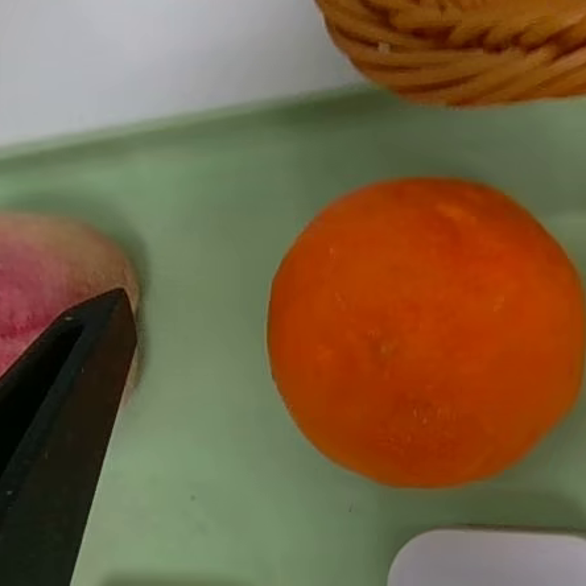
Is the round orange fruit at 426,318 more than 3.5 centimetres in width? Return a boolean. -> true
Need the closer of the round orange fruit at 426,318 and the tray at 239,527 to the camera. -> round orange fruit
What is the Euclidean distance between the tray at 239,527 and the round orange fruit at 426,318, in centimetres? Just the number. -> 12.6
